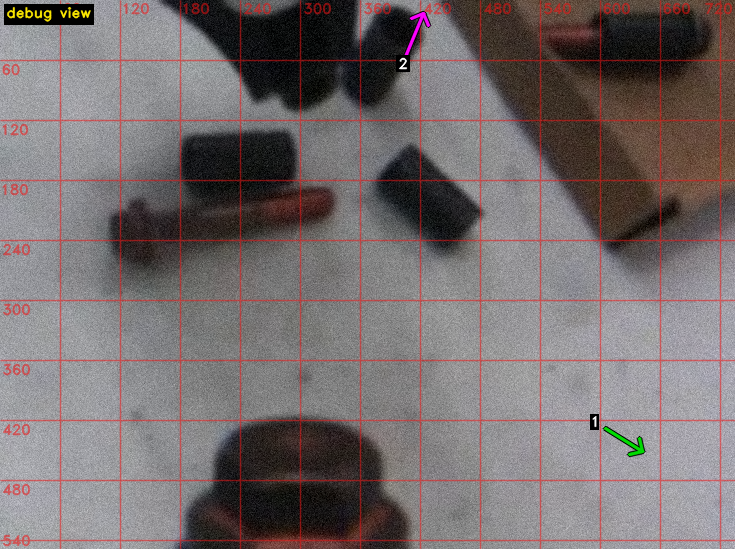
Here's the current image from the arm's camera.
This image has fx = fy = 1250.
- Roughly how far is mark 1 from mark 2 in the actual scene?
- 171 mm
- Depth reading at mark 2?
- 451 mm
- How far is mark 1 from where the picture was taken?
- 411 mm
